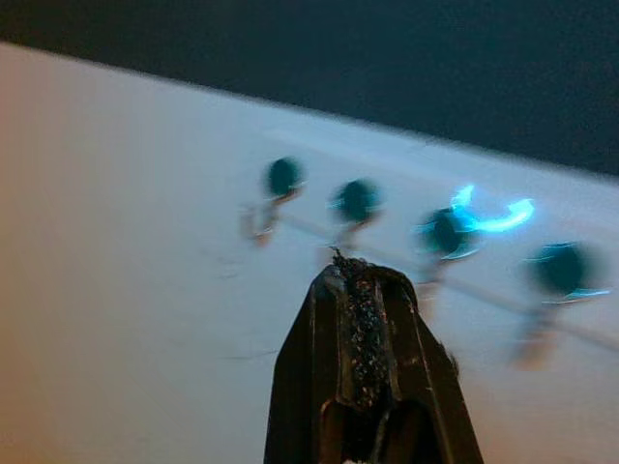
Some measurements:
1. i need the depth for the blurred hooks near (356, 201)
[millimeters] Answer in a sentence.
The blurred hooks near (356, 201) has a depth from the camera of 179 mm.
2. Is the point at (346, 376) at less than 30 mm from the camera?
no
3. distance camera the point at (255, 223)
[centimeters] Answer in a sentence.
The point at (255, 223) sits 19.9 cm from the camera.
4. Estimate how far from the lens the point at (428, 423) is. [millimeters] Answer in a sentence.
The point at (428, 423) has a depth from the camera of 64 mm.
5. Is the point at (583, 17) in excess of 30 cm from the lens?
no
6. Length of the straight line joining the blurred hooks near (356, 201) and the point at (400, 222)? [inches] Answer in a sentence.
Between the blurred hooks near (356, 201) and the point at (400, 222), the distance is 0.9 in.
